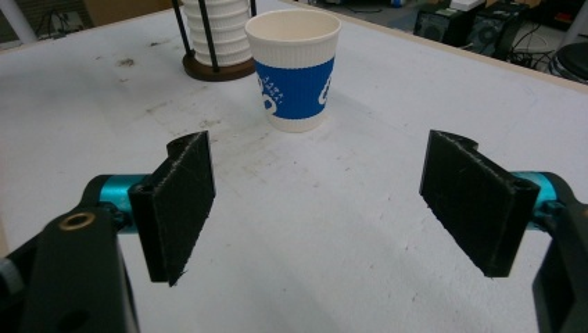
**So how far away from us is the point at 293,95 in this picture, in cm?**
25.7

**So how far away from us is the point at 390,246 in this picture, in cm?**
19.7

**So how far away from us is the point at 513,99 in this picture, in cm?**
32.2

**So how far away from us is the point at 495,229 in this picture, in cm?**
7.8

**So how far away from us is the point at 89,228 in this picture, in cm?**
6.3

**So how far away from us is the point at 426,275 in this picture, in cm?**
18.2

